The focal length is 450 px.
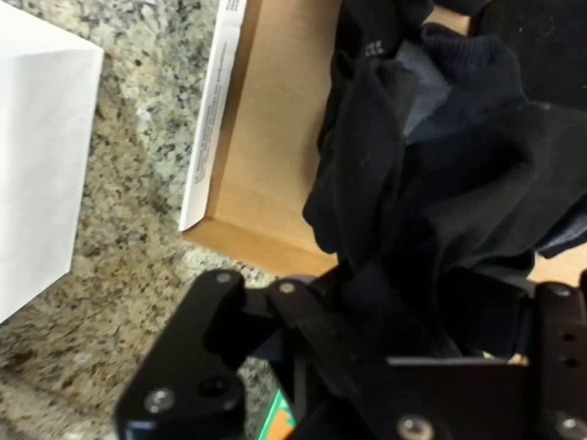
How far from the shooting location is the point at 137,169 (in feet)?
1.315

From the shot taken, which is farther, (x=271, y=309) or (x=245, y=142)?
(x=245, y=142)

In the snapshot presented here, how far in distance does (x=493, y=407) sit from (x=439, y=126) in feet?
0.816

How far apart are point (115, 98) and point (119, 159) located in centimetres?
5.4

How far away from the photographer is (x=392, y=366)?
0.283ft

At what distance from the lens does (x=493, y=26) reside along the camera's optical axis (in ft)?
0.958

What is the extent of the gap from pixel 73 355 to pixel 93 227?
0.139 metres

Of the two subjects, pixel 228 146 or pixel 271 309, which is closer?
pixel 271 309

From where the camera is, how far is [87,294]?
47.2cm

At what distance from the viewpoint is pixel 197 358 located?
95mm

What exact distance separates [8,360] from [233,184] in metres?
0.281

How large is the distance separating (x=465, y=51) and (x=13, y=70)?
28.8 cm

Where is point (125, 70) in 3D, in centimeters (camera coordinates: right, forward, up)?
(-13.5, 36.5, 12.0)

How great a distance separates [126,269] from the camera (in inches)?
17.68

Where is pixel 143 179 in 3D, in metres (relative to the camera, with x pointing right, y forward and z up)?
(-0.133, 0.404, 0.036)

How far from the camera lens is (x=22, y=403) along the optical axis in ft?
1.301

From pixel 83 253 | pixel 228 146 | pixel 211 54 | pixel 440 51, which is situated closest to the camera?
pixel 440 51

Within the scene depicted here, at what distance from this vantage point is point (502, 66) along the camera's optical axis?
0.289 metres

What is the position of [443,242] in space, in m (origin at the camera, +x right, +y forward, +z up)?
(0.042, 0.123, -0.006)

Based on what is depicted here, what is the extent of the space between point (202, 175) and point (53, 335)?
0.264 metres

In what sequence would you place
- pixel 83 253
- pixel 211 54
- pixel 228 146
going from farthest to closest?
1. pixel 83 253
2. pixel 228 146
3. pixel 211 54

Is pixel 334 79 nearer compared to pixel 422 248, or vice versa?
pixel 422 248

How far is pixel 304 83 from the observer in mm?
337
